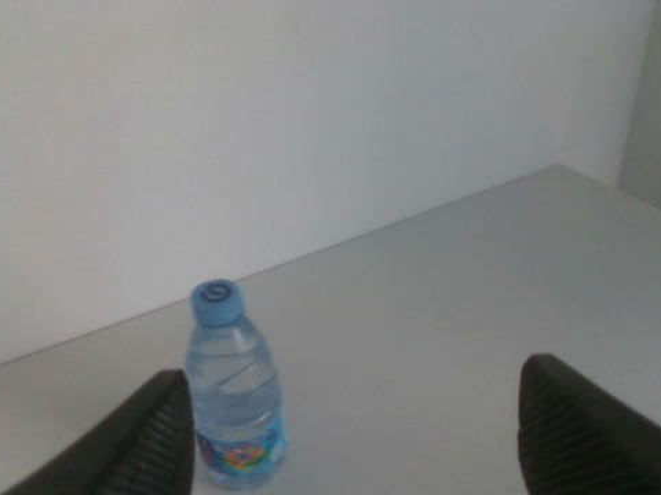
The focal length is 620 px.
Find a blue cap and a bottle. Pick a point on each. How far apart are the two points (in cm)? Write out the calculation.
Blue cap: at (216, 297), depth ≈ 38.8 cm
Bottle: at (232, 370), depth ≈ 40.3 cm
Difference across the image ≈ 4.9 cm
Depth difference = 40.3 - 38.8 = 1.5 cm
Total distance = √(difference across the image² + depth difference²) = √(4.9² + 1.5²) = 5.1 cm
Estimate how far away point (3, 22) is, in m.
0.449
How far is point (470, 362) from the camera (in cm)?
56.2
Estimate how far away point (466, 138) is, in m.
0.758
